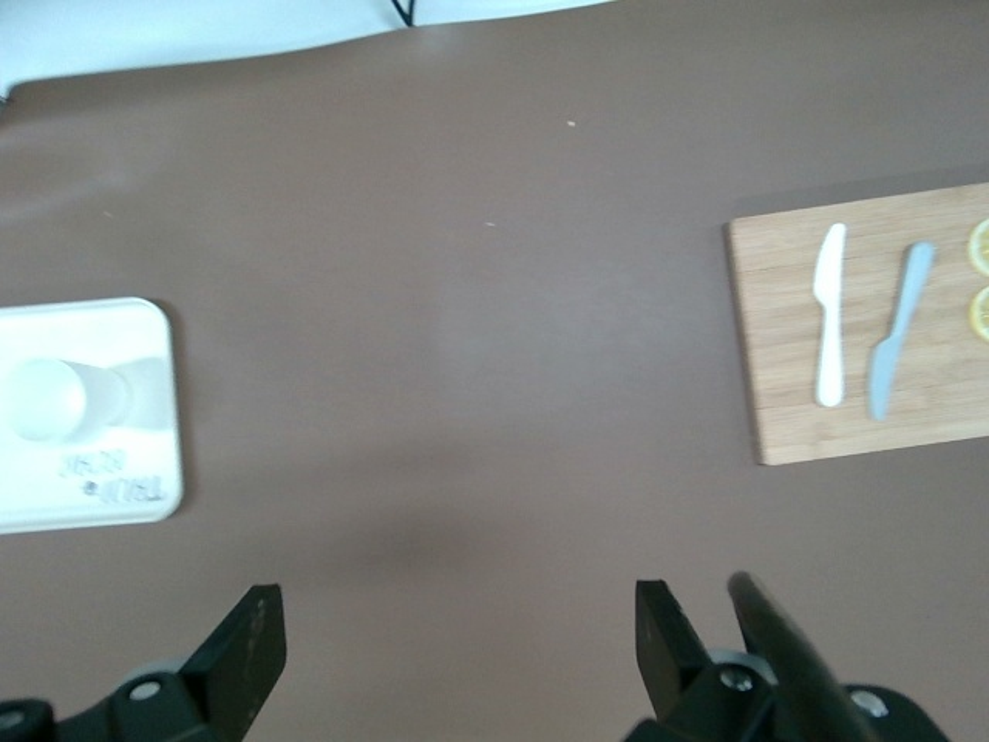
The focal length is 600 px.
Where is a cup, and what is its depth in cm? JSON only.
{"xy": [59, 401], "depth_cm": 52.0}
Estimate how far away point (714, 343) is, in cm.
57.9
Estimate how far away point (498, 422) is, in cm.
58.3
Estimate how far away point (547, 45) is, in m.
0.58
